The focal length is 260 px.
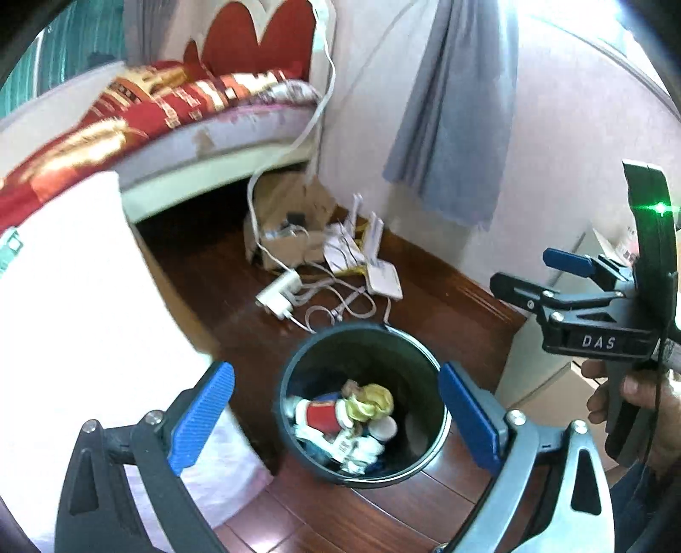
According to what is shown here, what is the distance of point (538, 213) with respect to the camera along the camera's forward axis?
53.2cm

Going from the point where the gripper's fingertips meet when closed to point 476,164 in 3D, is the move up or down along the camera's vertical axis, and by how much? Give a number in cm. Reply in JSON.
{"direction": "up", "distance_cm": 30.3}

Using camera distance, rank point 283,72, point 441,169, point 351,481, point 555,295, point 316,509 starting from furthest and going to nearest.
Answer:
point 283,72 → point 441,169 → point 316,509 → point 351,481 → point 555,295

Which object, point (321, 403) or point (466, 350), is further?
point (466, 350)

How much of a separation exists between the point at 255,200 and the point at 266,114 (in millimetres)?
330

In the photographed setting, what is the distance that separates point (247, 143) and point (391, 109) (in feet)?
1.480

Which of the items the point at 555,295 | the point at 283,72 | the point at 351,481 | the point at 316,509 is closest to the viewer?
the point at 555,295

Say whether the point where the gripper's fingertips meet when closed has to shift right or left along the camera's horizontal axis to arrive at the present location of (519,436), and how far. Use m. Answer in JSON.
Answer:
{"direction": "right", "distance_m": 0.058}

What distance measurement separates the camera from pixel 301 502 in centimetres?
37.6

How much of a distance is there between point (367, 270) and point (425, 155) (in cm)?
37.7

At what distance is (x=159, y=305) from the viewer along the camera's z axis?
0.447 feet

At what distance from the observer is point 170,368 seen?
0.112m

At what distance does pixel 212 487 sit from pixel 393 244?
2.895ft

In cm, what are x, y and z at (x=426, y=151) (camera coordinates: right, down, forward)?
(22.2, -33.0, 53.2)

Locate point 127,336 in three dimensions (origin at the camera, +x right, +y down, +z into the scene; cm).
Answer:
(-12.3, 2.8, 11.8)

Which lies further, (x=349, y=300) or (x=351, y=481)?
(x=349, y=300)

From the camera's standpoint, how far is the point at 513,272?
26.42 inches

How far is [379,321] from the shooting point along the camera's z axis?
0.722 metres

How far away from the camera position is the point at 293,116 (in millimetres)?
703

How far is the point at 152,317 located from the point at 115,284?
0.190 ft

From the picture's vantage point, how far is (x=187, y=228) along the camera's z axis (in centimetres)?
93.7

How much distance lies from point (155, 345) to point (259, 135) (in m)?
0.740

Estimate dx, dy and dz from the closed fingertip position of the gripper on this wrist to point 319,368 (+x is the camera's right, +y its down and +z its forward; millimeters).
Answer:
(-22, 99, 300)

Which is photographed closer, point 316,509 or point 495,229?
point 316,509

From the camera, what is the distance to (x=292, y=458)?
440mm

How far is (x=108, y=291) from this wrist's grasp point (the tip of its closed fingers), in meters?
0.167

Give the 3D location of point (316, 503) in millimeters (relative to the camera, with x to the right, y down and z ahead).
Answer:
(-31, 412, 377)
